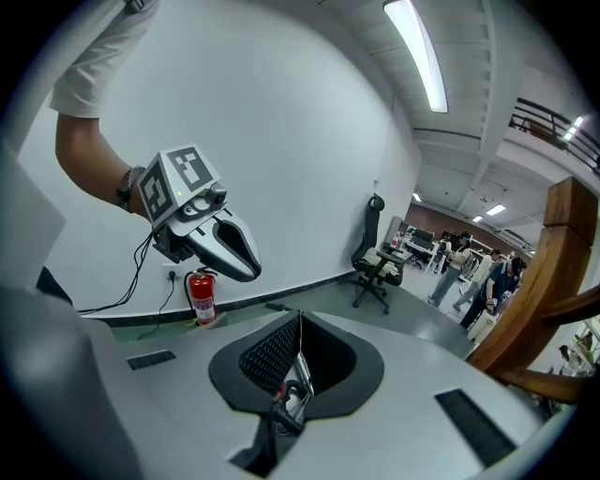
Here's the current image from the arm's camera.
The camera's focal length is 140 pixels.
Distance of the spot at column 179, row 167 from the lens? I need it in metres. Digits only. 0.11
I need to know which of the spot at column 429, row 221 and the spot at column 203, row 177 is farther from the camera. spot at column 429, row 221
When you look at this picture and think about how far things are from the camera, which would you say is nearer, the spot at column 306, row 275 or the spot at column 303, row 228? spot at column 303, row 228
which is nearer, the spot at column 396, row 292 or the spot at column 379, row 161 spot at column 379, row 161
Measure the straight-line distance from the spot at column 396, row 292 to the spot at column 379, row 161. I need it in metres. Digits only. 1.84
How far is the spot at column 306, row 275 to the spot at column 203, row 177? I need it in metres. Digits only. 1.27
